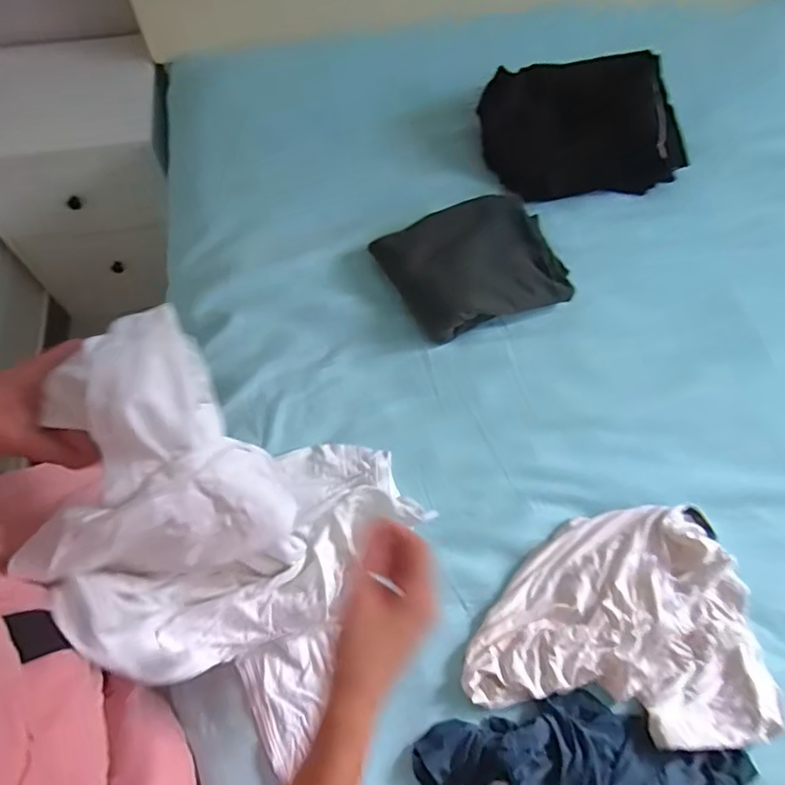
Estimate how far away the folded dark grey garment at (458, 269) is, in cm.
87.3
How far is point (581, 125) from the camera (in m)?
0.951
